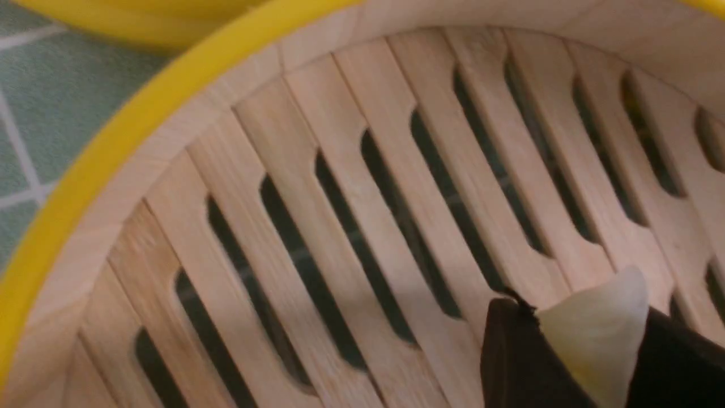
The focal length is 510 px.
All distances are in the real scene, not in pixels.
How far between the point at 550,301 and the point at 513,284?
1.1 centimetres

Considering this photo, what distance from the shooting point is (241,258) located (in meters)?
0.132

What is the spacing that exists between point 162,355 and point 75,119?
75 millimetres

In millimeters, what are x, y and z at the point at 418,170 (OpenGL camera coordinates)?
(14, 11, -138)

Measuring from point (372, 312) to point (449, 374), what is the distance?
0.027 m

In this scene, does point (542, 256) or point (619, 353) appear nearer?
point (619, 353)

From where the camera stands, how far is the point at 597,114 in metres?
0.143

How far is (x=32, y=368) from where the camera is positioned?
0.335 feet

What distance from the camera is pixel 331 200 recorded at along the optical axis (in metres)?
0.137

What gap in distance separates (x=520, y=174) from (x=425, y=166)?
2.7 cm

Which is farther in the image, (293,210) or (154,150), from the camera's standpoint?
(293,210)

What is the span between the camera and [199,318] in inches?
5.09

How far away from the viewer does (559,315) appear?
11.3 centimetres

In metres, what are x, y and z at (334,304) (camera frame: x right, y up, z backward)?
(-0.008, -0.025, -0.136)

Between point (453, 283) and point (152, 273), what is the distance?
78mm

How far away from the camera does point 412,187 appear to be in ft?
0.454

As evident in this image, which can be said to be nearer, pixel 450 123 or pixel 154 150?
pixel 154 150

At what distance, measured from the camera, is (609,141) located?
0.144 m

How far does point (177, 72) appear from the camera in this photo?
9.4 cm

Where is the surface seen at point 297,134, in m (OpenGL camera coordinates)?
(-0.018, 0.020, -0.133)

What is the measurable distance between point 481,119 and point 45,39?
0.127 metres
